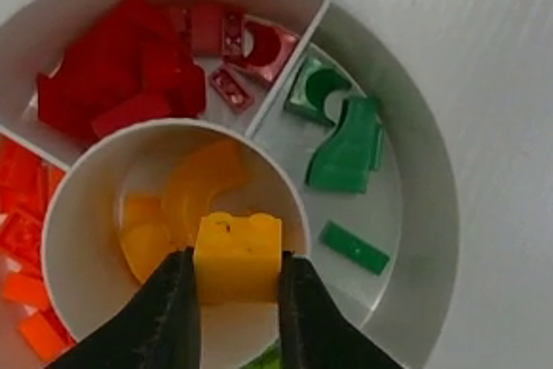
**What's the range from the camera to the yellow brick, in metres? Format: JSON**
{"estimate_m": 0.137}

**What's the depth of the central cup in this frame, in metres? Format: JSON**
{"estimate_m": 0.208}

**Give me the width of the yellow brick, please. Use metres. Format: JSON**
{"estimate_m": 0.015}

